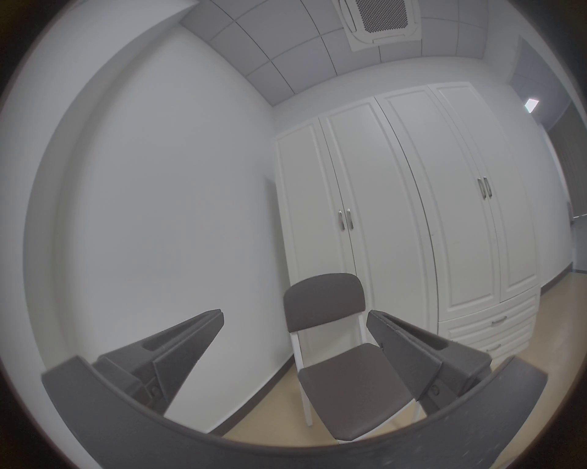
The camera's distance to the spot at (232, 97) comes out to 1.11 metres.
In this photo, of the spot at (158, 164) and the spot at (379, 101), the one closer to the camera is the spot at (158, 164).
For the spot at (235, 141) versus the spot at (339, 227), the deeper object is the spot at (235, 141).
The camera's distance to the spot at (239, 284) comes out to 0.86 metres.
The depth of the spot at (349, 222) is 0.80 metres.
